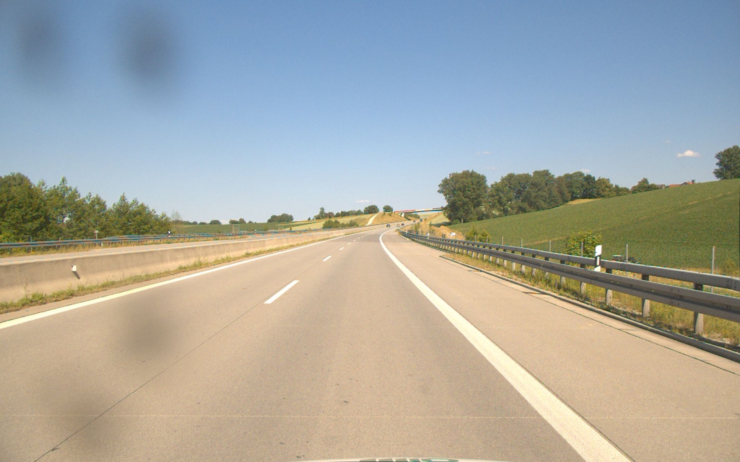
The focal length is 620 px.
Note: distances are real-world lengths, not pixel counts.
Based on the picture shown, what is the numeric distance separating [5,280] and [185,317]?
13.0ft

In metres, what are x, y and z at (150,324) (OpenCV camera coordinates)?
(-3.60, 1.48, 9.93)

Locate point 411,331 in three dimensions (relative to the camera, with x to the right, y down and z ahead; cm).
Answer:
(54, 153, 957)

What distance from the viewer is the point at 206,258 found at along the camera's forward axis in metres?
26.4

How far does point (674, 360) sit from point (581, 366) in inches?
47.8

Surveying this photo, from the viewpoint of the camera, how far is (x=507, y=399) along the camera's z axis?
5.75 meters

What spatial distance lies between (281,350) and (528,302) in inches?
287

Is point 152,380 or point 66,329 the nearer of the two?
point 152,380

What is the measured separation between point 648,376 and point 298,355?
398cm

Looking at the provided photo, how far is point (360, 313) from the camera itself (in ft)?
38.1

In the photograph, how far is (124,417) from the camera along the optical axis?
5.06 metres

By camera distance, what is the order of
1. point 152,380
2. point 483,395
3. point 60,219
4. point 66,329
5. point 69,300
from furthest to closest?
point 60,219 > point 69,300 > point 66,329 > point 152,380 > point 483,395

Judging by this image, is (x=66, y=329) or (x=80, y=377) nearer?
(x=80, y=377)

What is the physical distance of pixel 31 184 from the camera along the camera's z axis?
4713cm

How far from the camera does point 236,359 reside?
7424 millimetres

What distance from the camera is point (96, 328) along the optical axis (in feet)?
31.2

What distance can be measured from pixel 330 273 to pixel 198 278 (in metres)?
4.65

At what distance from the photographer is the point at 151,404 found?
5436 millimetres

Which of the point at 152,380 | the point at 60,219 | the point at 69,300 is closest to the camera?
the point at 152,380

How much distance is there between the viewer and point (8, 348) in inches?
314

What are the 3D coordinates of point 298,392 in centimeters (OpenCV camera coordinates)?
(-73, 147, 581)

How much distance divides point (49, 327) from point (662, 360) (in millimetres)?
8684

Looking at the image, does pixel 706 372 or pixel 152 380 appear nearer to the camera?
pixel 152 380
